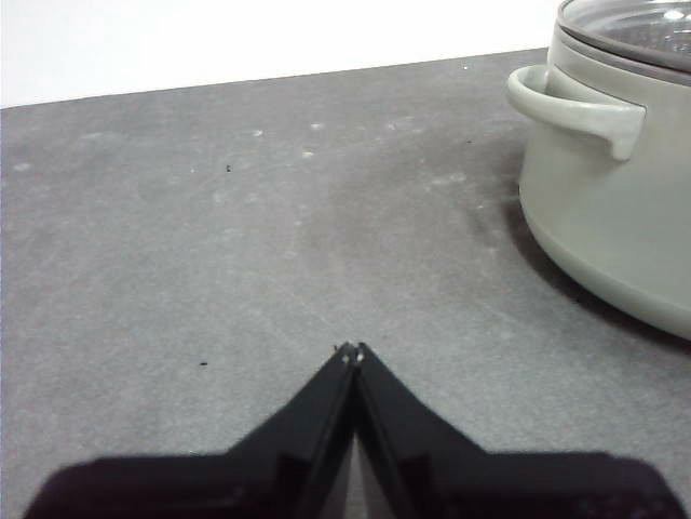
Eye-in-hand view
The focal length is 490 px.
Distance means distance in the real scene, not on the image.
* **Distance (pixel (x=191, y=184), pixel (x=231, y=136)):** 107 millimetres.
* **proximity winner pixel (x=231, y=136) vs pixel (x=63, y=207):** Pixel (x=63, y=207).
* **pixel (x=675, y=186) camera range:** 208 millimetres.
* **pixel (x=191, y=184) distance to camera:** 442 millimetres.
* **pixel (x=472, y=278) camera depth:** 314 millimetres.
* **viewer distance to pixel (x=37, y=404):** 251 millimetres.
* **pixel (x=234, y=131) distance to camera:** 541 millimetres.
